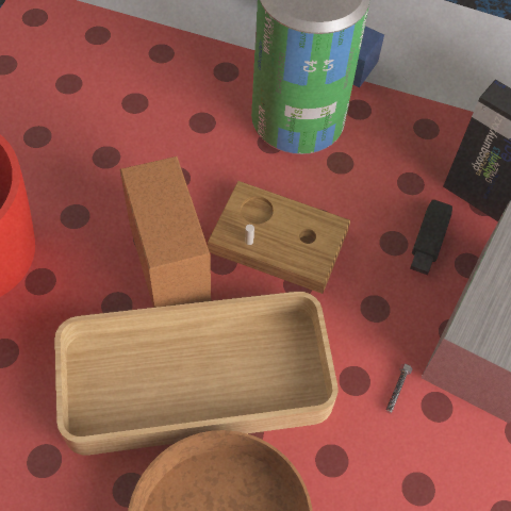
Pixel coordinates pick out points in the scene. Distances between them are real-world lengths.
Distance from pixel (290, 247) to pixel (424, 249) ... 0.087 metres
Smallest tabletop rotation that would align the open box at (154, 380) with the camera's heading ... 78 deg
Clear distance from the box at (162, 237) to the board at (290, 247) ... 0.009 metres
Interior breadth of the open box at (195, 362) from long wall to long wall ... 0.068 metres
